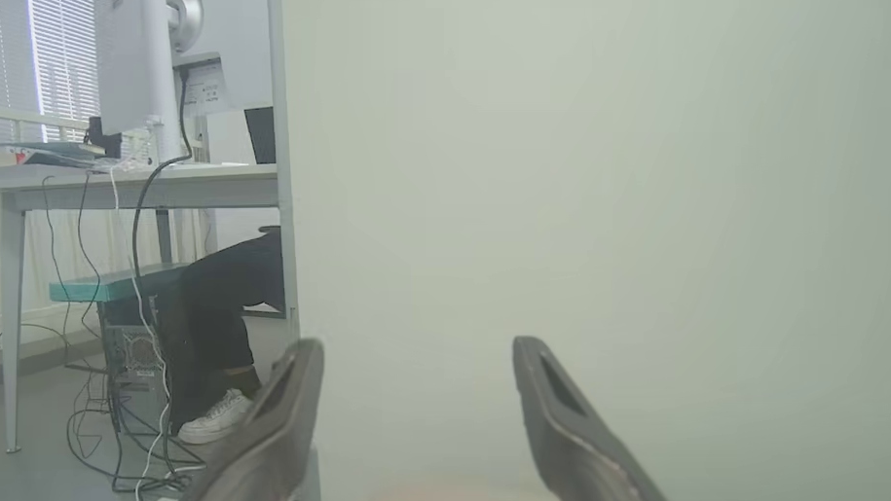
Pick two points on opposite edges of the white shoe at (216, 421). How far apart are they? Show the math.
Real size ≈ 22.4 cm
Endpoints: (188, 443), (247, 398)
Size in pixels = √((247 − 188)² + (443 − 398)²) = 74 px
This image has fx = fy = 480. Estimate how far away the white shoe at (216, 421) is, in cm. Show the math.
Distance = focal length × real size ÷ size in pixels = 480 × 22.4 ÷ 74 = 145.3 cm
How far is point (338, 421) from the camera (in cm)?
90.9
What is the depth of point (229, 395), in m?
1.60
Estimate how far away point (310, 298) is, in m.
0.87
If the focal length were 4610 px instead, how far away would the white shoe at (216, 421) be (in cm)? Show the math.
Distance = focal length × real size ÷ size in pixels = 4610 × 22.4 ÷ 74 = 1395.5 cm
